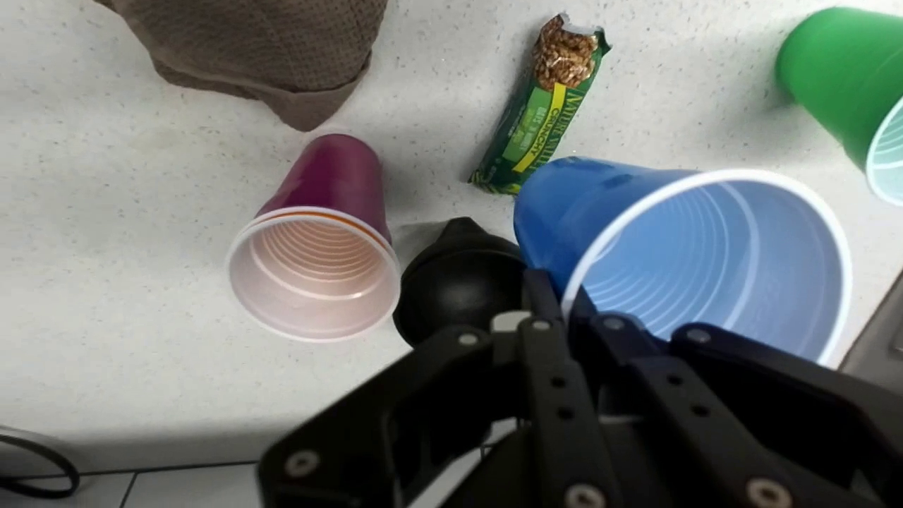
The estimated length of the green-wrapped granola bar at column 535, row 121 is 4.7 inches.
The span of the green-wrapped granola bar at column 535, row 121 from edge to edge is 1.7 inches.
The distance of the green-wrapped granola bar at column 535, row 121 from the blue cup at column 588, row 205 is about 7.5 inches.
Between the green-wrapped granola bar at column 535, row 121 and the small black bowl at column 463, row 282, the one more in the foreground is the green-wrapped granola bar.
